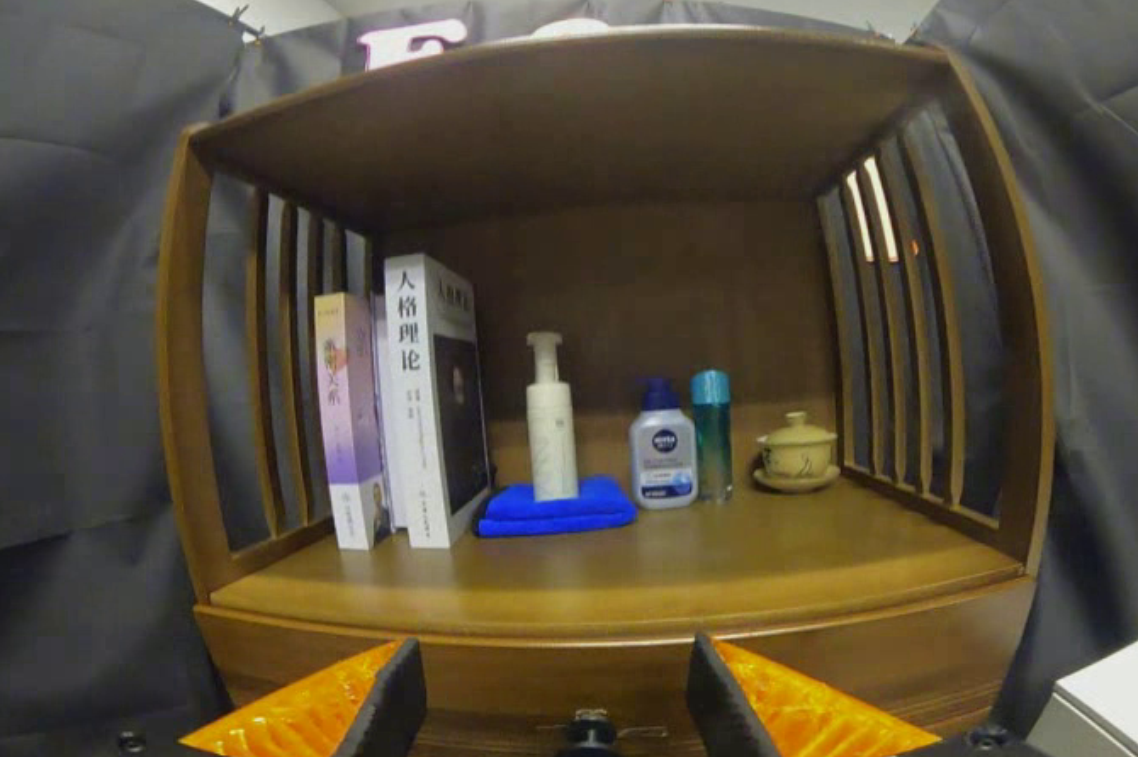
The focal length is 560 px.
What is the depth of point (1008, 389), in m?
0.26
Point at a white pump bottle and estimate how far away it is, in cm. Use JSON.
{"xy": [549, 420], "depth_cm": 51.6}
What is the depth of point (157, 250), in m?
0.78
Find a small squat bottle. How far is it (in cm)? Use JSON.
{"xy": [663, 437], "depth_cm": 50.0}
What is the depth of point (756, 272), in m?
0.58
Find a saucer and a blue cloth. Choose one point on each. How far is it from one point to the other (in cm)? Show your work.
Saucer: pixel (777, 484), depth ≈ 51.5 cm
Blue cloth: pixel (520, 513), depth ≈ 45.8 cm
Offset across the image ≈ 24.5 cm
Depth offset = 51.5 - 45.8 = 5.7 cm
Total distance = √(offset across the image² + depth offset²) = √(24.5² + 5.7²) = 25.2 cm
